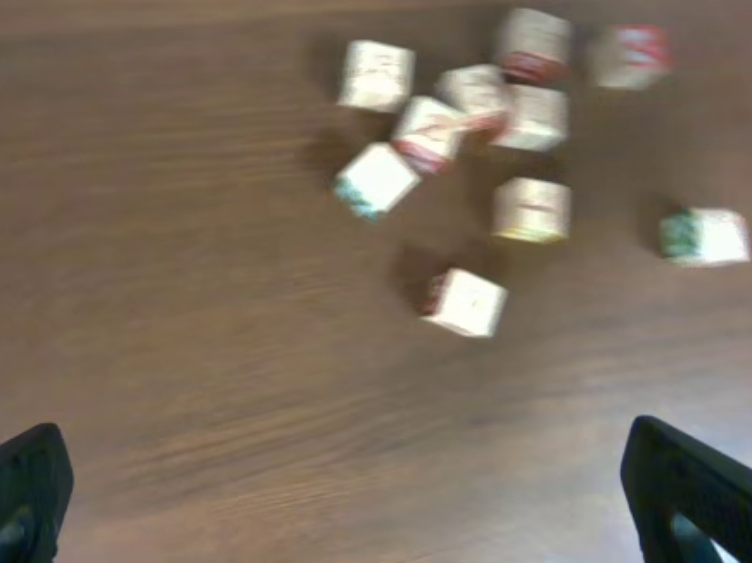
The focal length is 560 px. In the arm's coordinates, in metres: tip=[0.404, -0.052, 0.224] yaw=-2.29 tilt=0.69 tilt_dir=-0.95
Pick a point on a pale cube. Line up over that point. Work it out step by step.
Pale cube: at (377, 63)
Spot straight below the gripper: (273, 395)
Offset right in the image ≈ 0.051 m
Offset up in the image ≈ 0.191 m
Image right, in the arm's axes = (cos(yaw), sin(yaw)) = (cos(-2.29), sin(-2.29)) = (-0.659, -0.752)
Image up, in the arm's axes = (-sin(yaw), cos(yaw)) = (0.752, -0.659)
Move = offset right × image right + offset up × image up = 0.051 × (-0.659, -0.752) + 0.191 × (0.752, -0.659) = (0.110, -0.164) m
Goal = tip + move = (0.404, -0.052) + (0.110, -0.164) = (0.514, -0.216) m
Distance to move = √(0.110² + (-0.164)²) = 0.197 m
Lined up to begin with (within 0.02 m)? 0.197 ≥ 0.02, so no
